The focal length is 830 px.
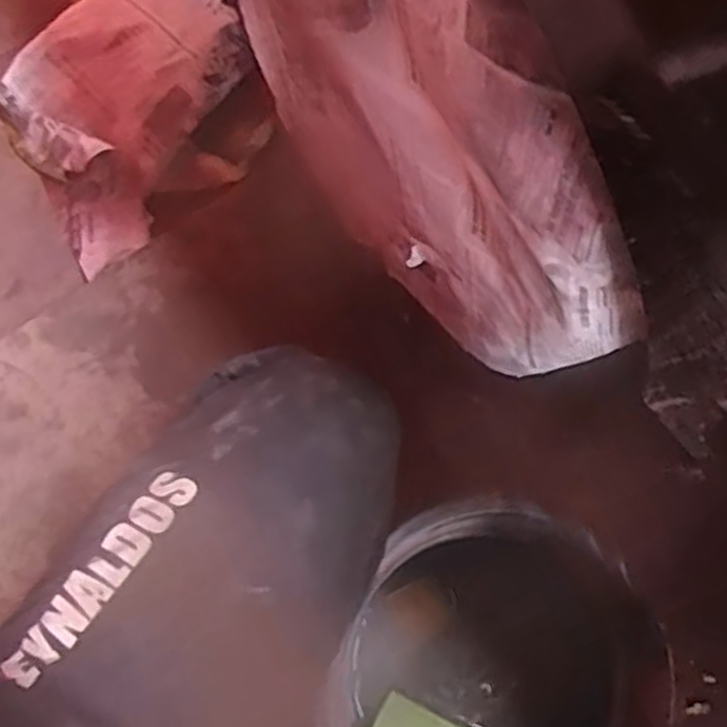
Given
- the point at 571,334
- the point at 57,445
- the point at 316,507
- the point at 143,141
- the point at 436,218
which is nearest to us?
the point at 316,507

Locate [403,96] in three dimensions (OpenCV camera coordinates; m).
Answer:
(0.028, -0.191, 0.597)

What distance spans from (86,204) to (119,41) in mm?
199

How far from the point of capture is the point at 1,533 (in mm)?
782

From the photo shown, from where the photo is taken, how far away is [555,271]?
53.1 cm

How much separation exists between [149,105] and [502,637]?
685 millimetres

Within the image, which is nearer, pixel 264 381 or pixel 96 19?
pixel 264 381

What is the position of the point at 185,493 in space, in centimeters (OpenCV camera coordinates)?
(-11.1, 8.2, 52.0)

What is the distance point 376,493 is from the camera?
58.4cm

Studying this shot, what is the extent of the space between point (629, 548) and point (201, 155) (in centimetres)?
65.7

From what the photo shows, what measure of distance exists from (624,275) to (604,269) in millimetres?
17

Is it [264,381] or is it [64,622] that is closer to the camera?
[64,622]

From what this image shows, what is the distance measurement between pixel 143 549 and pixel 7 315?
524mm

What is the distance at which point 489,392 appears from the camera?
3.042 feet

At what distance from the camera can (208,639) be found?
49.1cm

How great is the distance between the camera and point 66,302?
886mm

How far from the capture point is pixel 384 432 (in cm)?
59.6

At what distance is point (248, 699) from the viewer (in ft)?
1.637

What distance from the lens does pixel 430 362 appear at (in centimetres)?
91.8

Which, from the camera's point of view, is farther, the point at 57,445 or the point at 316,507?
the point at 57,445

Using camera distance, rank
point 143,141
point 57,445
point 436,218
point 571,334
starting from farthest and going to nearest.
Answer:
point 143,141 > point 57,445 > point 436,218 > point 571,334

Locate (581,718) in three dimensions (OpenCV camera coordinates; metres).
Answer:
(0.186, 0.303, 0.708)

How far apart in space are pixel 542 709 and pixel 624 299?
383mm
